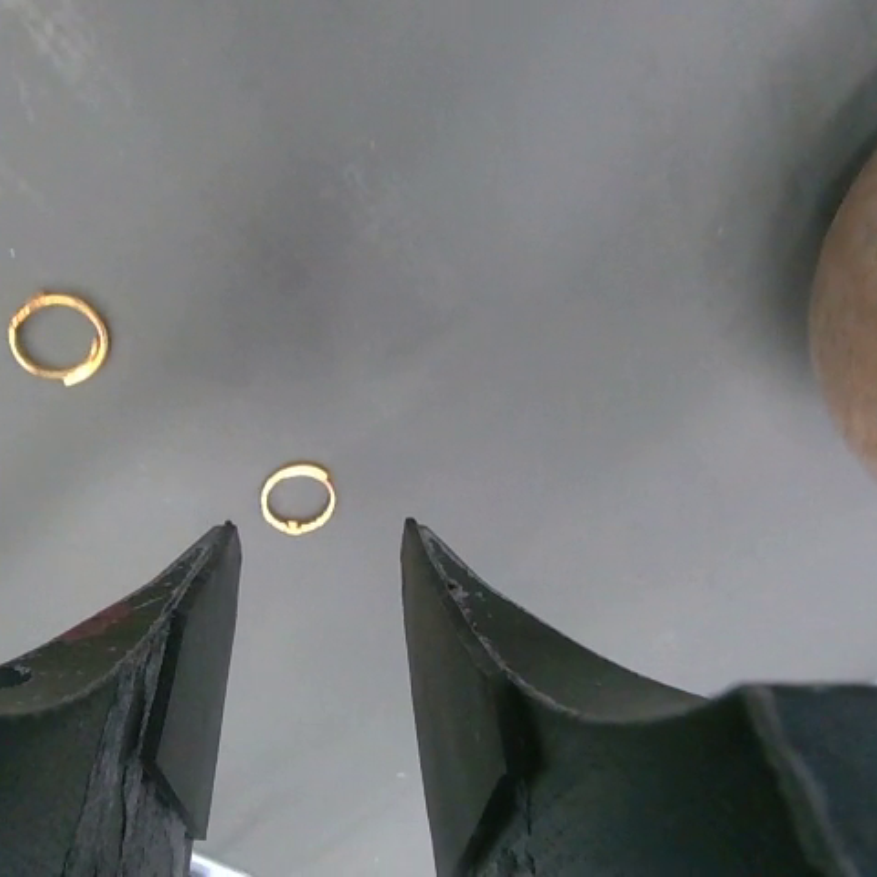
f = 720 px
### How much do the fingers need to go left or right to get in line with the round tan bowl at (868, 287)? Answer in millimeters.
right by 115 mm

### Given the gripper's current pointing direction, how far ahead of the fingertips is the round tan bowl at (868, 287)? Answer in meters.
0.040 m

